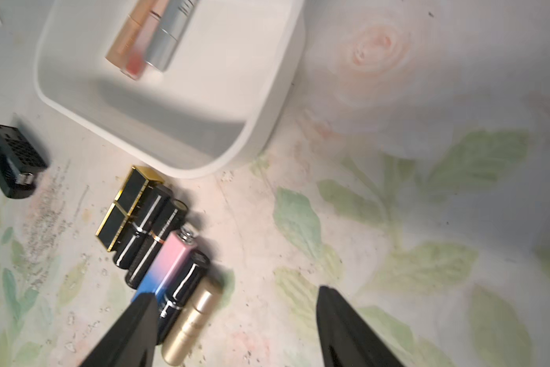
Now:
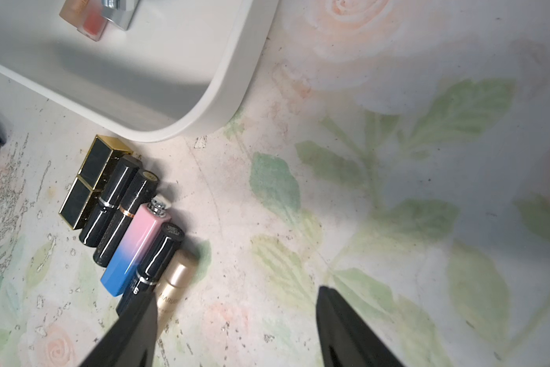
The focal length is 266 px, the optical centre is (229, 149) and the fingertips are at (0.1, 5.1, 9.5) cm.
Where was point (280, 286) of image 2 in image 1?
[301, 318]
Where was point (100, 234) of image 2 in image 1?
[131, 257]
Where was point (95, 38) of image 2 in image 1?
[135, 78]
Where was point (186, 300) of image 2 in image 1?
[209, 326]
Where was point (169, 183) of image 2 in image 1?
[197, 212]
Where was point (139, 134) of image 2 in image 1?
[179, 172]
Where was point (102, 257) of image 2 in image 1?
[133, 279]
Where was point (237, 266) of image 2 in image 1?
[259, 296]
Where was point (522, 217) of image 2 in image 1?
[542, 265]
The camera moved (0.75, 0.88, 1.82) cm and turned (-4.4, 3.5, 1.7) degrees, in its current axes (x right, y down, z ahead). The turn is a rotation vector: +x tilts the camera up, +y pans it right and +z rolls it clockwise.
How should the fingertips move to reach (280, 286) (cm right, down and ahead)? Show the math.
In image 1: (301, 318)
Lens distortion: small
With the camera's turn undone = (301, 318) rotated by (4.4, -3.5, -1.7) degrees = (285, 287)
Shift in x = 285 - 280 = 5 px, too small to triangulate
Depth: about 17.9 cm
Right of the camera: about 3.4 cm
Down from the camera: about 8.5 cm
Offset = (right, down, depth) - fingertips = (3.4, 8.5, 17.9) - (0.1, 5.1, 9.5) = (3.3, 3.4, 8.4) cm
If I closed now, would that point be between the fingertips? no
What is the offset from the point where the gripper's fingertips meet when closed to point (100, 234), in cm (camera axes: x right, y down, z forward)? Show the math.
In image 1: (131, 257)
Lens distortion: small
With the camera's turn undone = (131, 257) rotated by (4.4, -3.5, -1.7) degrees = (118, 239)
Shift in x = 118 - 100 = 18 px
Pixels from centre = 118 - 229 = -111 px
Depth = (focal length * move right - pixels from centre * move ahead) / shift = (266 * 0.75 - (-111) * 1.82) / 18 = (199.5 - (-202.02)) / 18 = 401.52 / 18 = 22.3 cm
Right of the camera: about -10.9 cm
Down from the camera: about 6.6 cm
Offset = (right, down, depth) - fingertips = (-10.9, 6.6, 22.3) - (0.1, 5.1, 9.5) = (-11.0, 1.5, 12.8) cm
If I closed now, would that point be between the fingertips? no
